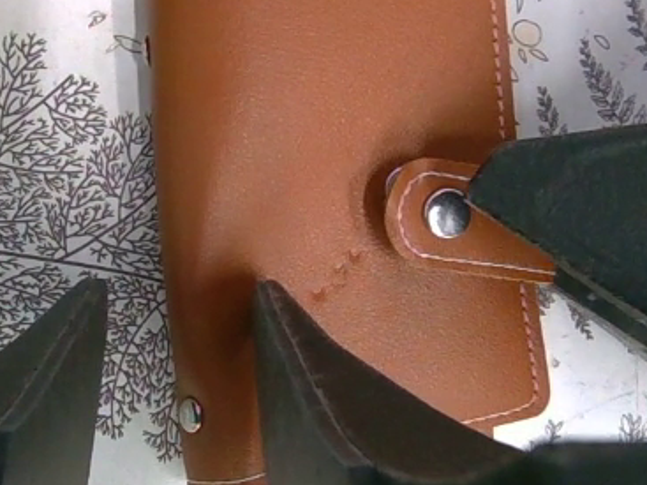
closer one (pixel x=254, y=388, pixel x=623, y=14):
pixel x=254, y=388
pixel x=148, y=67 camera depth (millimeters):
152
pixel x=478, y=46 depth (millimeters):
162
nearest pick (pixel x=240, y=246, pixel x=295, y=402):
pixel x=295, y=402
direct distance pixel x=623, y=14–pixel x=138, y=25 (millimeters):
125
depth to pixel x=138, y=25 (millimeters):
152
